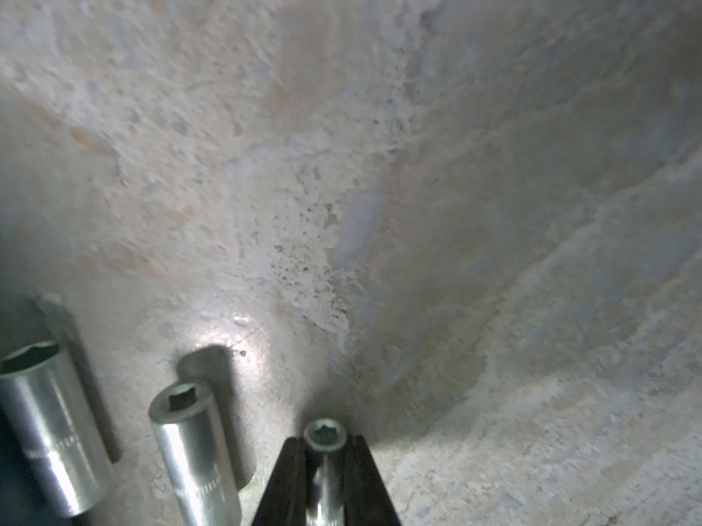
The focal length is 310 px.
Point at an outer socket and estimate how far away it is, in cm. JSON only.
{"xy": [35, 379], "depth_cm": 7.9}
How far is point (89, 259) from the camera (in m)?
0.081
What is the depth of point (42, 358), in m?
0.082
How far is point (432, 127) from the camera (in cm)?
6.8
